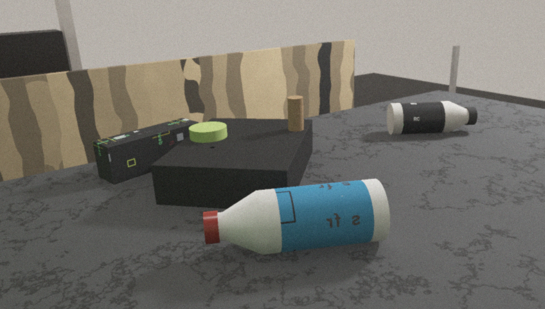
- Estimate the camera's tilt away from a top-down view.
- approximately 70 degrees
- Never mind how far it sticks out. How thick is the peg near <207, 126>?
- approximately 5.1 cm
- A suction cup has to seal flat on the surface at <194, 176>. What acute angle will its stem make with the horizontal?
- approximately 0 degrees
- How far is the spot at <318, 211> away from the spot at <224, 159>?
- approximately 16.6 cm
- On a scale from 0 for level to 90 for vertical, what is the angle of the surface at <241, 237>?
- approximately 82 degrees
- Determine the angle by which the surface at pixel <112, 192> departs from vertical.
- approximately 90 degrees
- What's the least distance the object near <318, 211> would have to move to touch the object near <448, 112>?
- approximately 29.4 cm
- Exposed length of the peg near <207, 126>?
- approximately 1.5 cm
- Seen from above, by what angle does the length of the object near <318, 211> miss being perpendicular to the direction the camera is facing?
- approximately 8 degrees
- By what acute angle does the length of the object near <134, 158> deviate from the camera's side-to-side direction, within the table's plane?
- approximately 46 degrees
